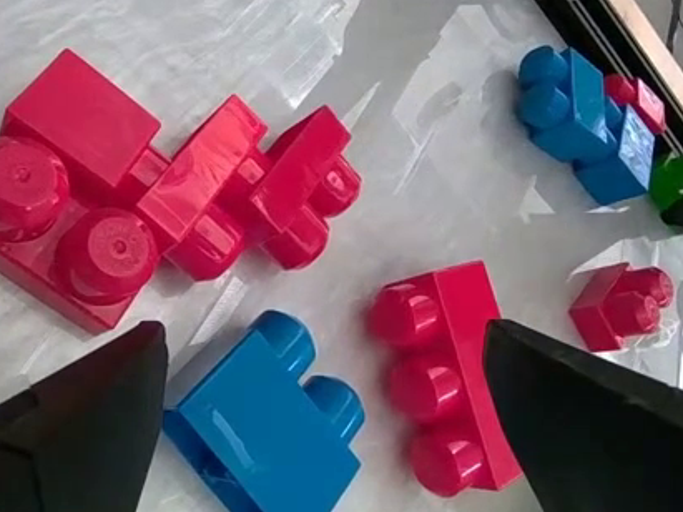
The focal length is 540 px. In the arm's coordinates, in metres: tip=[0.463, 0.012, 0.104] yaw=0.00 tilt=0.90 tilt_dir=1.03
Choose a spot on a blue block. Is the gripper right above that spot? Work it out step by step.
Blue block: at (263, 434)
Going straight down, the gripper lands at: (179, 394)
Offset right in the image: about 0.029 m
Offset up in the image: about -0.010 m
Image right, in the arm's axes = (cos(yaw), sin(yaw)) = (cos(0.00), sin(0.00)) = (1.000, 0.000)
Image up, in the arm's axes = (-sin(yaw), cos(yaw)) = (0.000, 1.000)
Move = offset right * image right + offset up * image up = 0.029 * (1.000, 0.000) + (-0.010) * (0.000, 1.000) = (0.029, -0.010) m
Target = tip + move = (0.463, 0.012) + (0.029, -0.010) = (0.492, 0.002) m
Distance to move = sqrt(0.029^2 + (-0.010)^2) = 0.031 m
Lined up (within 0.02 m)? 0.031 >= 0.02, so no
